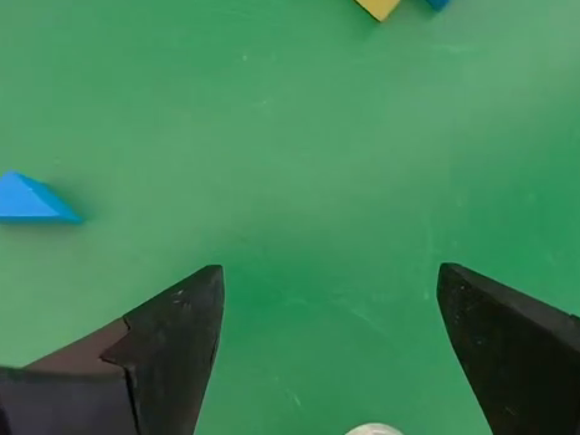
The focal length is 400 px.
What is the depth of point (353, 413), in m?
0.214
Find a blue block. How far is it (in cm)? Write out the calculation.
Location: (19, 200)
Edge pixels: (20, 174), (20, 221)
Apparent span = 221 − 174 = 47 px
True span ≈ 2.0 cm
Depth = focal length × true span / apparent span = 400 × 2.0 / 47 = 17.0 cm
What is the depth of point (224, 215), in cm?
21.2
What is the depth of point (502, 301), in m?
0.079
